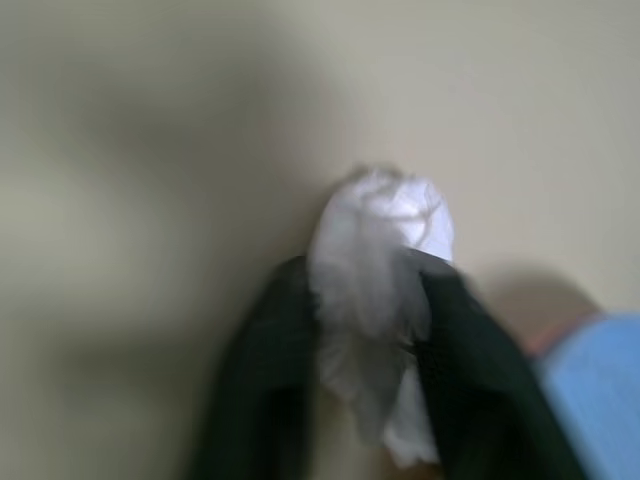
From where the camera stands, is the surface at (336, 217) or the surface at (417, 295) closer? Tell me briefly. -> The surface at (417, 295) is closer to the camera.
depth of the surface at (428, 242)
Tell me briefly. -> 99 mm from the camera.
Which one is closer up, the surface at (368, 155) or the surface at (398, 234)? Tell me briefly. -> The surface at (398, 234) is closer.
